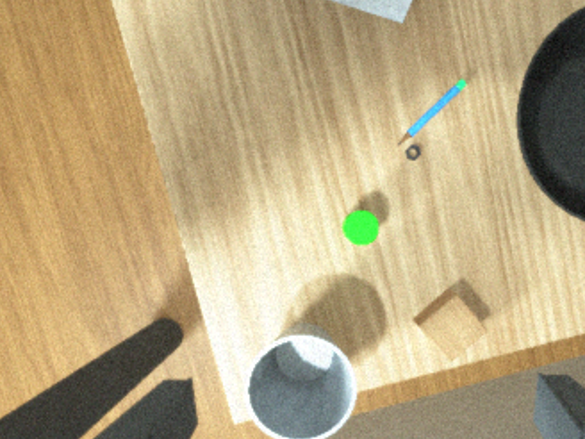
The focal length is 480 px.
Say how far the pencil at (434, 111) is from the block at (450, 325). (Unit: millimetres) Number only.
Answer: 200
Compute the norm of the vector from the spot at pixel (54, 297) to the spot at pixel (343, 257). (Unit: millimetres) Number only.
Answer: 1026
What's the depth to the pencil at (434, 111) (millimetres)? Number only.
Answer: 450
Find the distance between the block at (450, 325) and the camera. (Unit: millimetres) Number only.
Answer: 422
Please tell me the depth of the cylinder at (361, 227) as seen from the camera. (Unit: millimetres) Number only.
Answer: 417
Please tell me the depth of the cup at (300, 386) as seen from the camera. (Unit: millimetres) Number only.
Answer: 449
